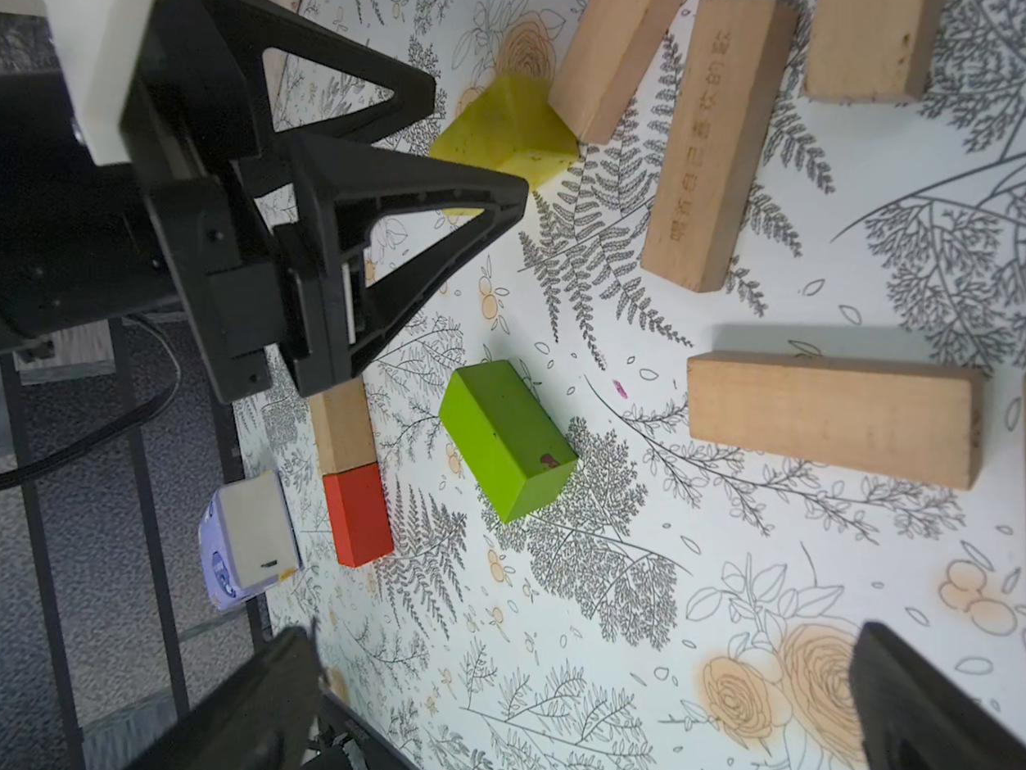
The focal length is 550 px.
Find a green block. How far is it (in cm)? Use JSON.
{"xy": [511, 444], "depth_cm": 23.0}
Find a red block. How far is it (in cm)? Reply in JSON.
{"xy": [358, 509], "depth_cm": 37.5}
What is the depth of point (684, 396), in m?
0.20
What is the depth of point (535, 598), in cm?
27.5
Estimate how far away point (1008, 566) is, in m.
0.13
